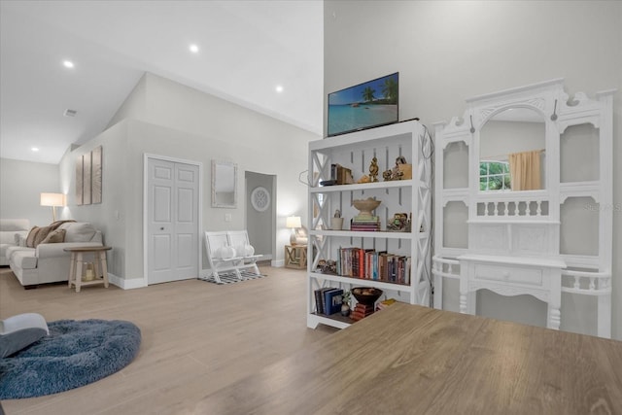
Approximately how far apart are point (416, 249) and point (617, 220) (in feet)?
3.84

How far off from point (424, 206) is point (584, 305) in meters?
1.15

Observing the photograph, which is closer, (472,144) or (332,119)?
(472,144)

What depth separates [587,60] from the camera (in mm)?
1969

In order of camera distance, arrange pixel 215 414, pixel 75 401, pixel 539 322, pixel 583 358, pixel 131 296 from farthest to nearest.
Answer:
pixel 131 296
pixel 539 322
pixel 75 401
pixel 583 358
pixel 215 414

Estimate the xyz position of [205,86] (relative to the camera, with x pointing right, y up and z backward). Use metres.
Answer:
(-1.81, 2.08, -5.35)

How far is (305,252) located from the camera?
6254 mm

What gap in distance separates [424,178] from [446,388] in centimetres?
210

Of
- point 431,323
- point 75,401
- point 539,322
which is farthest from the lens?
point 539,322

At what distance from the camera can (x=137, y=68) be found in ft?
16.1

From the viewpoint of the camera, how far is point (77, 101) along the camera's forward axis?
542 cm

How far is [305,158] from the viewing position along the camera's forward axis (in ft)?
24.2

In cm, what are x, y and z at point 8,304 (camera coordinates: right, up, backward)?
(-352, -113, -363)

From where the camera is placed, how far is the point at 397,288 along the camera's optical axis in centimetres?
237

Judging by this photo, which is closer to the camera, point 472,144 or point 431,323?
point 431,323

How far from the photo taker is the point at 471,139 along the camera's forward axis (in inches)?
91.3

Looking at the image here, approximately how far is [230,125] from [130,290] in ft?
10.9

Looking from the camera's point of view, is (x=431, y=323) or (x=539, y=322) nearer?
(x=431, y=323)

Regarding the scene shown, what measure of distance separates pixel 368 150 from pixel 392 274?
3.80 feet

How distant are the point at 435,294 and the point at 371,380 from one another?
2.16 m

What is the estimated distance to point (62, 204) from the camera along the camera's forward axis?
6930 mm

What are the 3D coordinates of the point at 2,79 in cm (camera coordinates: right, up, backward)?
(-478, 199, -484)

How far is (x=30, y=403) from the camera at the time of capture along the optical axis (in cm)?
171
